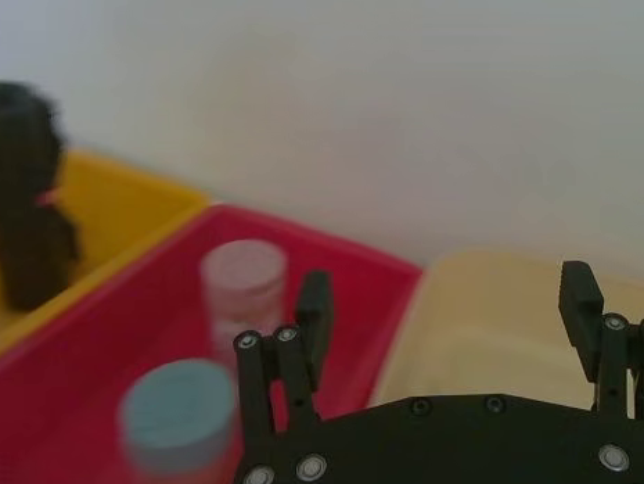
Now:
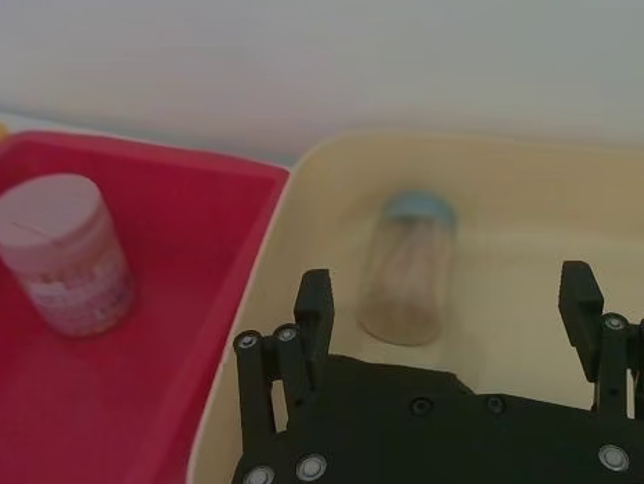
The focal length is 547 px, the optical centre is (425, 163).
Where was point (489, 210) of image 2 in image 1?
hidden
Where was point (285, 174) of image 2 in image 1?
[419, 271]
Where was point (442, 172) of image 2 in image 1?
[545, 295]
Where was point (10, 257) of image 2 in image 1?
[214, 296]
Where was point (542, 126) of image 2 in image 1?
[636, 271]
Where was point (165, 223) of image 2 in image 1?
hidden
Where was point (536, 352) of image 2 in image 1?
hidden
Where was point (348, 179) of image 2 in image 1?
[464, 287]
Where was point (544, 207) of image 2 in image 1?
hidden
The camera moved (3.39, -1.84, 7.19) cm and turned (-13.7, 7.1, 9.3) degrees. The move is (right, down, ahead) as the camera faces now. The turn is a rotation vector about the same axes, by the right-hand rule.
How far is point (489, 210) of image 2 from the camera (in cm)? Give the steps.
Same point in image 1: hidden, so can't triangulate
Depth by eye ≈ 37.5 cm
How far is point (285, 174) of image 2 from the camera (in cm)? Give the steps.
Same point in image 1: (419, 271)
Lens distortion: small
Without the rotation = (419, 271) rotated by (13.7, -7.1, -9.3) degrees = (358, 145)
Shift in x = 358 - 285 = 73 px
Pixels from centre = 358 - 425 = -67 px
Depth = (focal length * move right - pixels from centre * move ahead) / shift = (547 * 3.39 - (-67) * 7.19) / 73 = (1854.33 - (-481.73)) / 73 = 2336.06 / 73 = 32.0 cm
